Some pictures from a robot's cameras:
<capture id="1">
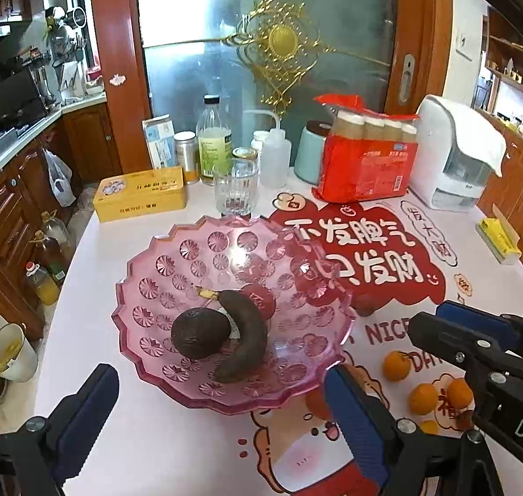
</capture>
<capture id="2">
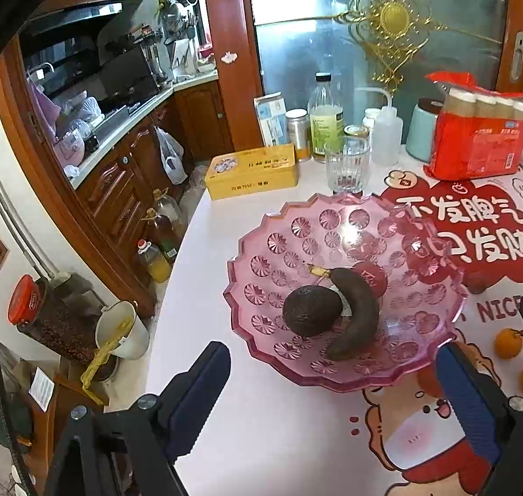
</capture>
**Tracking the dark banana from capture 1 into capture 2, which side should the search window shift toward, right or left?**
right

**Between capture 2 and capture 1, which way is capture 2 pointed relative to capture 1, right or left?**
left

